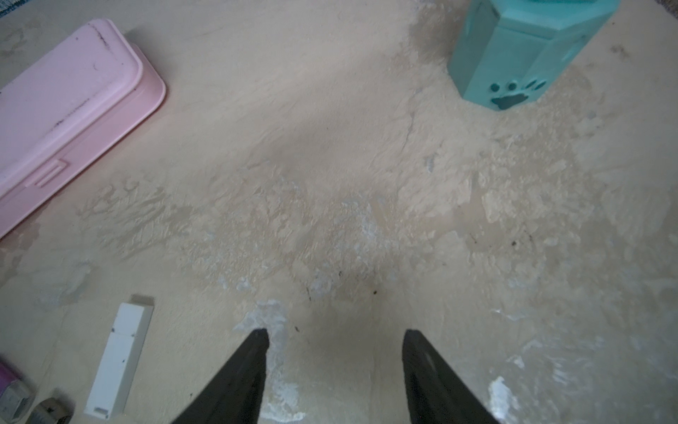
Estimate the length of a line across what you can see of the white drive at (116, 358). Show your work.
Physical size: about 2.1 cm
Edges: (102, 354), (137, 365)
Apparent size = sqrt((137 - 102)^2 + (365 - 354)^2) = 37 px
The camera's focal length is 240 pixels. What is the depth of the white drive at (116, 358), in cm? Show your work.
Distance = focal length * physical size / apparent size = 240 * 2.1 / 37 = 13.6 cm
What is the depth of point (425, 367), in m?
0.074
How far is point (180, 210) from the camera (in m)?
0.170
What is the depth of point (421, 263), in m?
0.136
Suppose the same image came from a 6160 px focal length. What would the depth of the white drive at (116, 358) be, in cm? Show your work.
Distance = focal length * physical size / apparent size = 6160 * 2.1 / 37 = 349.6 cm
